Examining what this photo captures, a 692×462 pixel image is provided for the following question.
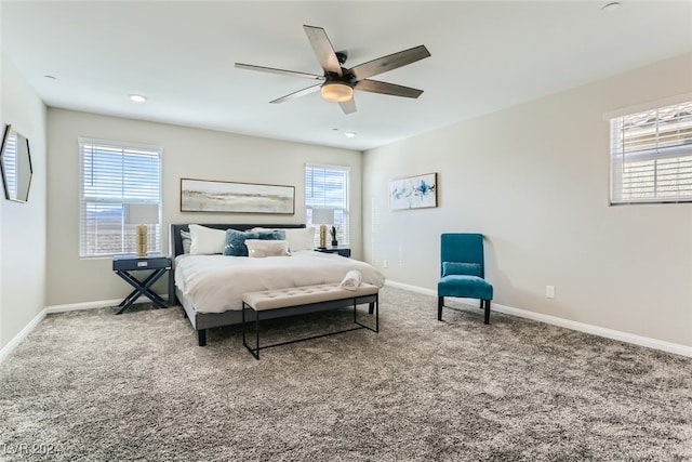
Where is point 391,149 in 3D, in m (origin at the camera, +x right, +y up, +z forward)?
(0.81, 1.43, 5.95)

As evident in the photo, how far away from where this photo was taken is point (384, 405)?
6.75 feet

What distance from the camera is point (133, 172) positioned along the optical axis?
4.68 metres

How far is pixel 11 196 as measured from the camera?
9.59 feet

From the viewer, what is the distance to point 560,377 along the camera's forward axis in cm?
245

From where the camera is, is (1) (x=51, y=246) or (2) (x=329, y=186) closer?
(1) (x=51, y=246)

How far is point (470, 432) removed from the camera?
5.88 feet

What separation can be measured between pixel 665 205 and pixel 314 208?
15.3ft

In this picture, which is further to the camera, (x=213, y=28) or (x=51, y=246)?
(x=51, y=246)

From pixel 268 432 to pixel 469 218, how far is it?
12.4ft

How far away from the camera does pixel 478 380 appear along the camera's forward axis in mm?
2391

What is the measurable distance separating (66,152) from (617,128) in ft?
20.4

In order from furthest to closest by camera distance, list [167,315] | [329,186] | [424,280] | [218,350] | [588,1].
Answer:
[329,186], [424,280], [167,315], [218,350], [588,1]

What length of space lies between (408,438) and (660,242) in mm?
2912

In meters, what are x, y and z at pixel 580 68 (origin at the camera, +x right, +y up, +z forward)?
(2.15, 1.49, 3.11)

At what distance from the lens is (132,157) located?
4668 millimetres

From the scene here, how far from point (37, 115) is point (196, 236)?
2.12m

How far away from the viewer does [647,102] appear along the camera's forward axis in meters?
3.04

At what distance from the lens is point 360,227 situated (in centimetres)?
668

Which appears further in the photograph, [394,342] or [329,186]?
[329,186]

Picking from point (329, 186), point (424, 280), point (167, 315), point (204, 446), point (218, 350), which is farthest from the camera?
point (329, 186)

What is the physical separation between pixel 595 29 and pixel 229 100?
3.48 metres

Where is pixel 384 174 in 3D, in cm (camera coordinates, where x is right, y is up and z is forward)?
(70, 102, 614)
